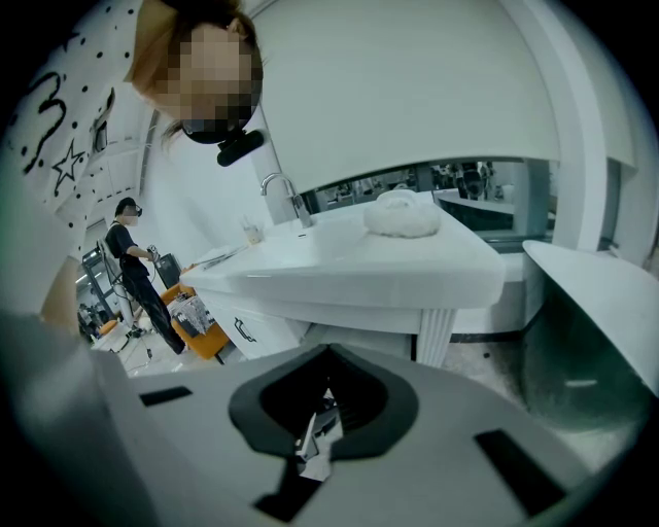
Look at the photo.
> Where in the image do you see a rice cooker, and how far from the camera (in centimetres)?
No rice cooker in this image
> Quick one: depth of the surface at (232, 232) (centimetres)? Number only.
101.2
> Please determine how far apart the surface at (277, 226) and the surface at (229, 177) are. Answer in centimetres. Number only.
48.6
> Point to a faucet.
(302, 212)
> At which pixel can you see a black handle, and how far away, in centimetres?
(239, 328), 54.3cm
